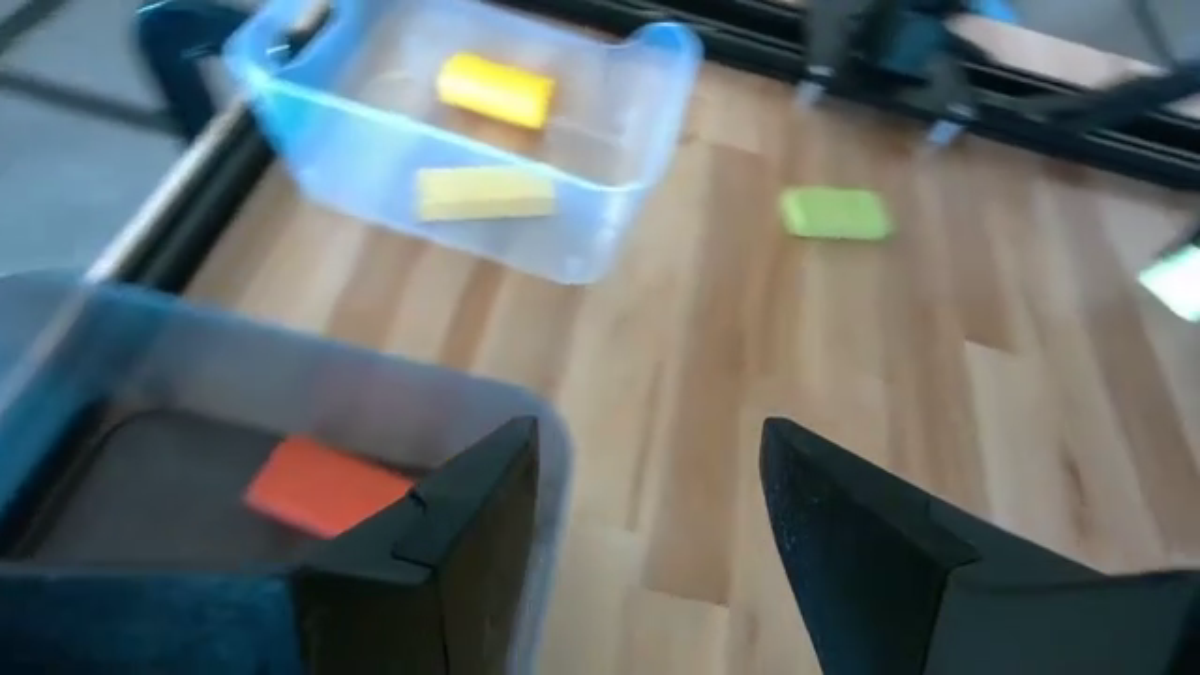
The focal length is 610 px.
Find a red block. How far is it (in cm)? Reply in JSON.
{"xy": [321, 482], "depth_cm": 23.9}
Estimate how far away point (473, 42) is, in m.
0.409
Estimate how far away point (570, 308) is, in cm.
31.9
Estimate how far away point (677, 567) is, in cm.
26.1
